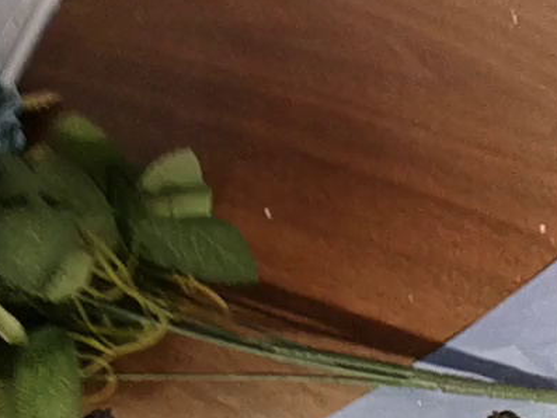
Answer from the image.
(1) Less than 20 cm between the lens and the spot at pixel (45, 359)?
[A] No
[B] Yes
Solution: B
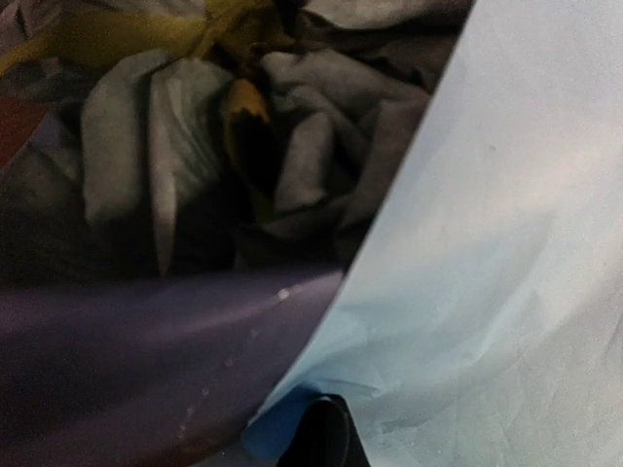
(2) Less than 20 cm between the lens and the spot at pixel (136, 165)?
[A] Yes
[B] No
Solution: A
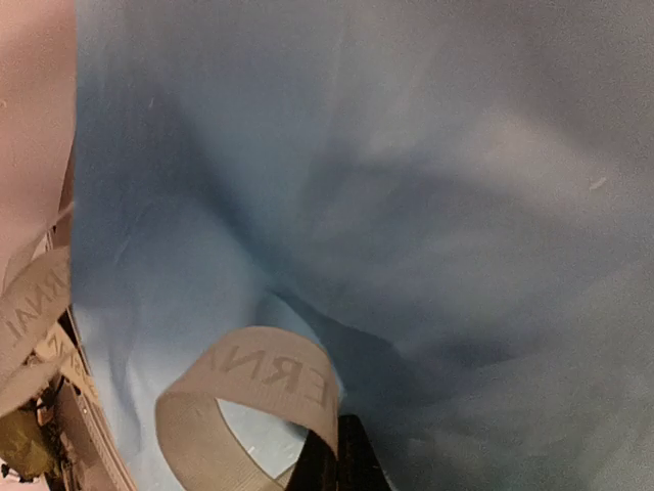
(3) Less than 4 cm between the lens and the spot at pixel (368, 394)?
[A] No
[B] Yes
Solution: A
